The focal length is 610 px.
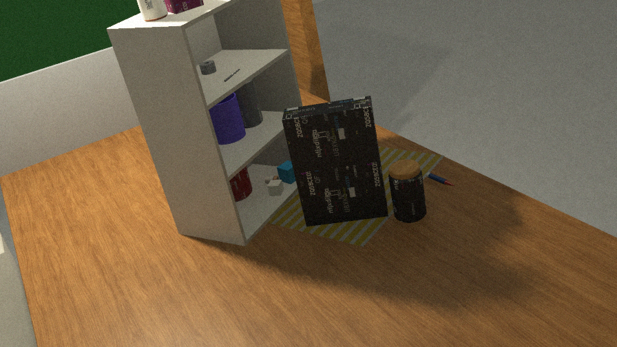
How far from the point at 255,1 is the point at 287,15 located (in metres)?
1.39

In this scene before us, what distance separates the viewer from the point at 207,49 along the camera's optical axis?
1551mm

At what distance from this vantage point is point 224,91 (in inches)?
51.70

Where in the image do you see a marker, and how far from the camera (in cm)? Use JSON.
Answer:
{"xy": [438, 179], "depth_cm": 149.2}

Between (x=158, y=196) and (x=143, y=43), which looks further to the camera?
(x=158, y=196)

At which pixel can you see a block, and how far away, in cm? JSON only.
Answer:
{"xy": [275, 187], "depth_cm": 156.1}

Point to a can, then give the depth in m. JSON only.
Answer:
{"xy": [249, 104], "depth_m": 1.524}

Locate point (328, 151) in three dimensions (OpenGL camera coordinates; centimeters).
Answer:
(4.4, 4.7, -133.9)

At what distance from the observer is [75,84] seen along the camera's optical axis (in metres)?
2.08

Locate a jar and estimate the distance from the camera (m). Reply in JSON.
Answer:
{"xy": [407, 191], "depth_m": 1.327}

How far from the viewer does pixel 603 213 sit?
246.7 centimetres

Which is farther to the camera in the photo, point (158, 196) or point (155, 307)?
point (158, 196)

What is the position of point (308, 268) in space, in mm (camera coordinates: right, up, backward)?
(-1, -201, -1301)

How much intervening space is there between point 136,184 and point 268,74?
0.56 meters

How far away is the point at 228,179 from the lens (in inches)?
52.88

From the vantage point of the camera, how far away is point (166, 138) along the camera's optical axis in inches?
53.58

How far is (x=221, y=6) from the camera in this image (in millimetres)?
1268

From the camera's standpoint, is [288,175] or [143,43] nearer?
[143,43]

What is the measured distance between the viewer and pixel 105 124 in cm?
217.4

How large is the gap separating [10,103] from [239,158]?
1.02 metres

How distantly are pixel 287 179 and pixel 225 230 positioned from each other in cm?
26.2
